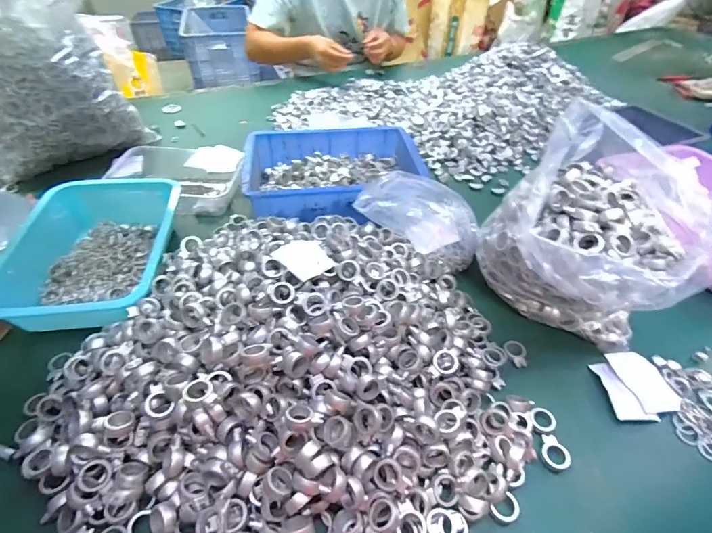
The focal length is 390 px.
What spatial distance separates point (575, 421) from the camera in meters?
0.430

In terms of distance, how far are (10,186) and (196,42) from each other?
153.4 centimetres

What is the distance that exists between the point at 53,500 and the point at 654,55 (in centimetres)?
200.6

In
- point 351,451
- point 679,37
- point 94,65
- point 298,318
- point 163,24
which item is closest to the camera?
point 351,451

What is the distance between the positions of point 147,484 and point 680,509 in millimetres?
500

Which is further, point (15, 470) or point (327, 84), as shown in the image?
point (327, 84)

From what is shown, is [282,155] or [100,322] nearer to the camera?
[100,322]

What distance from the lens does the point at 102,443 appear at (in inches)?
14.20

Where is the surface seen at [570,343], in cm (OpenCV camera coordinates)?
(27.7, 9.9, 50.3)

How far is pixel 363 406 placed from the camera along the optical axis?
37.9cm

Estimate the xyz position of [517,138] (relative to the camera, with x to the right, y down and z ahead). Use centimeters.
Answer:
(35.0, -27.7, 84.7)

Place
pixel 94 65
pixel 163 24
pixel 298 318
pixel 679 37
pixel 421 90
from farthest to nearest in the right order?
pixel 163 24, pixel 679 37, pixel 421 90, pixel 94 65, pixel 298 318

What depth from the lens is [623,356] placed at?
0.475 metres

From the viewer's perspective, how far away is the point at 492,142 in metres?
0.829

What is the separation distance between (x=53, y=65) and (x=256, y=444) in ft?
2.356

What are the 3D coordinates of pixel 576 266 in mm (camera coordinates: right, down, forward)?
(223, 0, 394)

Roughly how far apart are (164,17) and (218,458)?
262.4 cm

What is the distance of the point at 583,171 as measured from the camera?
1.646 feet

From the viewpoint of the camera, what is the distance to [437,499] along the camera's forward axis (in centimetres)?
35.6

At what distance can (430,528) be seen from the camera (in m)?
0.346

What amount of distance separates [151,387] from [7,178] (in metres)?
0.578

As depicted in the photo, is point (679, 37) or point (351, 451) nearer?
point (351, 451)

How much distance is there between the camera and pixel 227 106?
968 millimetres
